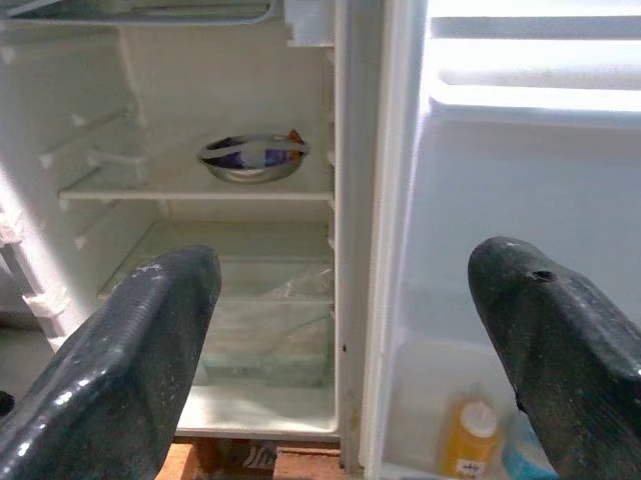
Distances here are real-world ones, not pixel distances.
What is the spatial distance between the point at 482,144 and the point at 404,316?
161 millimetres

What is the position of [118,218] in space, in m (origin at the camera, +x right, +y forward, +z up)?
(-0.335, 0.668, 0.032)

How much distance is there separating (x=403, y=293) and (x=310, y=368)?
1.347 feet

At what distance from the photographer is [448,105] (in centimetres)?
23.9

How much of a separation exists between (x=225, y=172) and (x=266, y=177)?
5.5cm

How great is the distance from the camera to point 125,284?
7.2 centimetres

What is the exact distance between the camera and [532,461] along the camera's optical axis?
17.10 inches

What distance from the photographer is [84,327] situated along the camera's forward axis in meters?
0.063

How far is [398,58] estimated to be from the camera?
22.3cm

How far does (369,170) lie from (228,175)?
9.76 inches

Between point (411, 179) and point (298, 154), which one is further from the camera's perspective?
point (298, 154)

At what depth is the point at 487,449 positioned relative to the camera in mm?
451

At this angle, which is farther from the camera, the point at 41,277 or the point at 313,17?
the point at 41,277

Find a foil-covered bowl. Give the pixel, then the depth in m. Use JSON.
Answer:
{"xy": [252, 156], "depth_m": 0.561}

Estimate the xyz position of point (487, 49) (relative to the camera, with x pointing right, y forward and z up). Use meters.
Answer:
(0.094, 0.229, 0.107)

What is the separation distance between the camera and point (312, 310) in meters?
0.607

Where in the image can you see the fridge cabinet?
(199,199)

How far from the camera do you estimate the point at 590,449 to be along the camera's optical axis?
6.3 centimetres

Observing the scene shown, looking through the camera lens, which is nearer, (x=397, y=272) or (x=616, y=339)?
(x=616, y=339)
